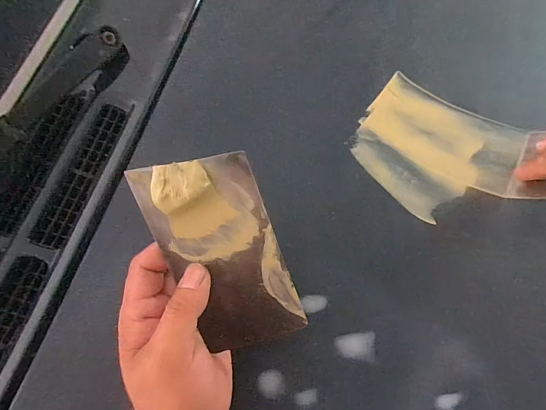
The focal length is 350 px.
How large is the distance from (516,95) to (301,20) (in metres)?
0.23

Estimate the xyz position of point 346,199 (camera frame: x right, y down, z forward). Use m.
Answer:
(0.065, -0.005, 0.313)

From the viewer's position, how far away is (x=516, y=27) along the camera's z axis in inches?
14.64

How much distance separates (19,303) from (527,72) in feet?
1.70

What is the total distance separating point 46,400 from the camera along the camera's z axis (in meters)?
0.29

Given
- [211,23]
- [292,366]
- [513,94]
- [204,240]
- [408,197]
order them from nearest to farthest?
1. [204,240]
2. [292,366]
3. [408,197]
4. [513,94]
5. [211,23]

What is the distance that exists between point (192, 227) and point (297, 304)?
88 mm

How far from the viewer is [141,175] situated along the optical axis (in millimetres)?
217

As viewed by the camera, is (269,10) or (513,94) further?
(269,10)

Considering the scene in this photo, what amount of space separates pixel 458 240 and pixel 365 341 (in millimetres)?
114

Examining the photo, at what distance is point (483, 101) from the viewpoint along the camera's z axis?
343 millimetres

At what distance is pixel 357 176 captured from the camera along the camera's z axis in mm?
320

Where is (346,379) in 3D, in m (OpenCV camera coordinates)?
(0.055, 0.132, 0.269)

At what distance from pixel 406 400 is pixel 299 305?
0.371 feet

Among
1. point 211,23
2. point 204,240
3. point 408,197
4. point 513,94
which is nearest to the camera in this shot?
point 204,240

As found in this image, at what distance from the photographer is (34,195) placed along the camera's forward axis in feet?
1.06

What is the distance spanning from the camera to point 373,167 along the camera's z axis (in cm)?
31.9

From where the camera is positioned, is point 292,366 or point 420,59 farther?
point 420,59

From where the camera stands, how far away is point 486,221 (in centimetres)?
30.0

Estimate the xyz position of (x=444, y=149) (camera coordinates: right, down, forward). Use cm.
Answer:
(15.7, -5.1, 32.5)

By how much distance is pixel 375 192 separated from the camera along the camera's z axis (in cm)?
31.3

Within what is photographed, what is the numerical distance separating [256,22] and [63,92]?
0.21 meters

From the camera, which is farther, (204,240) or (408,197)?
(408,197)
